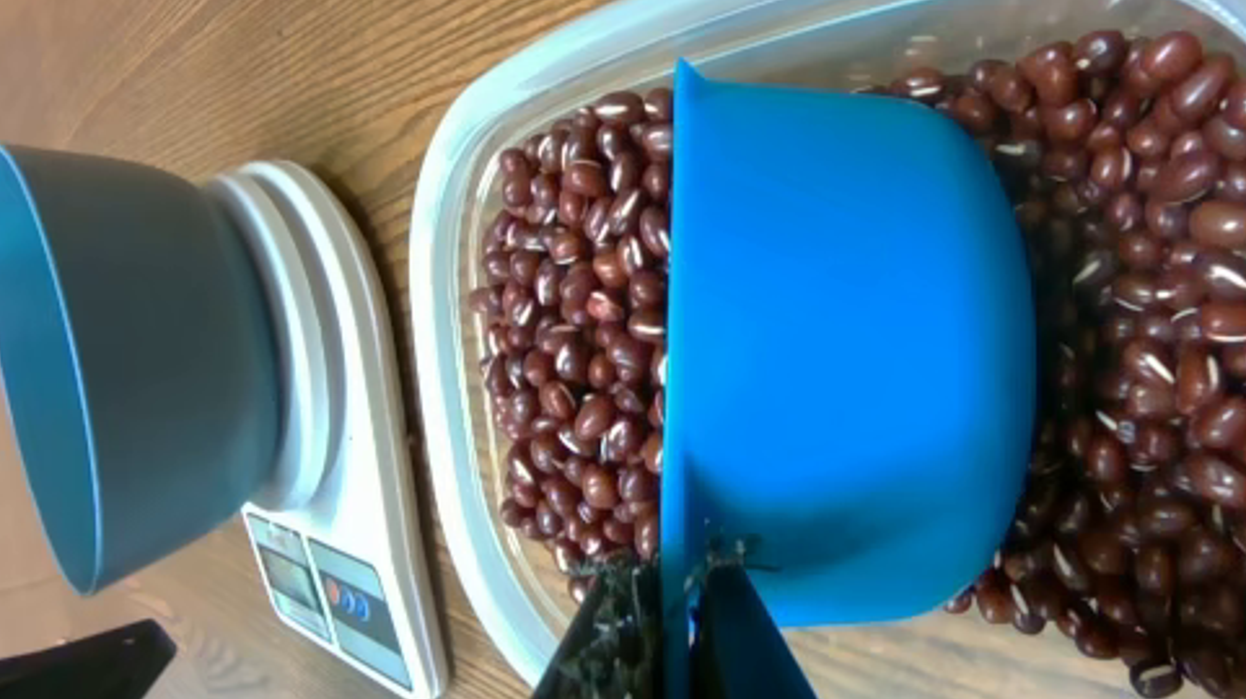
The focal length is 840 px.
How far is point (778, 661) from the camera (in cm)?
6.7
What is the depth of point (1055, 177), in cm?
11.3
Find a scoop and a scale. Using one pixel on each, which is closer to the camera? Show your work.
Scoop: pixel (850, 376), depth: about 9.2 cm
Scale: pixel (332, 524), depth: about 34.3 cm
Comparison: 9.2 < 34.3
Answer: scoop
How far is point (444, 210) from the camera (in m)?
0.159
